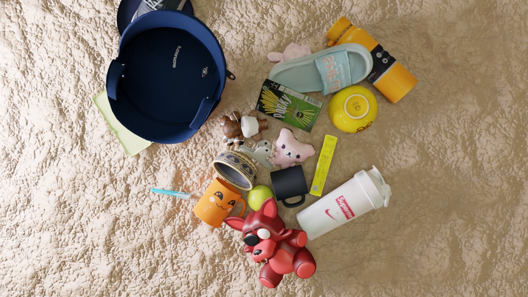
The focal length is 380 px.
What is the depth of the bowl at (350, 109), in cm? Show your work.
Edges: (328, 109), (378, 109)
Physical size across the line of sight ≈ 11.8 cm
Size in pixels = 378 − 328 = 50 px
Distance from the camera = focal length × physical size ÷ size in pixels = 380 × 11.8 ÷ 50 = 89.7 cm
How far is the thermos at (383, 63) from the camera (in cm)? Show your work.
Edges: (331, 25), (407, 93)
Physical size across the line of sight ≈ 23.9 cm
Size in pixels = √((407 − 331)² + (93 − 25)²) = 102 px
Distance from the camera = focal length × physical size ÷ size in pixels = 380 × 23.9 ÷ 102 = 89.0 cm
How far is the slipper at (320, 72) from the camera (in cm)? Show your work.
Edges: (268, 79), (366, 48)
Physical size across the line of sight ≈ 23.8 cm
Size in pixels = √((366 − 268)² + (79 − 48)²) = 103 px
Distance from the camera = focal length × physical size ÷ size in pixels = 380 × 23.8 ÷ 103 = 87.8 cm
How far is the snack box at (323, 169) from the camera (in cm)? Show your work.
Edges: (332, 135), (314, 195)
Physical size across the line of sight ≈ 15.2 cm
Size in pixels = √((332 − 314)² + (195 − 135)²) = 63 px
Distance from the camera = focal length × physical size ÷ size in pixels = 380 × 15.2 ÷ 63 = 91.7 cm
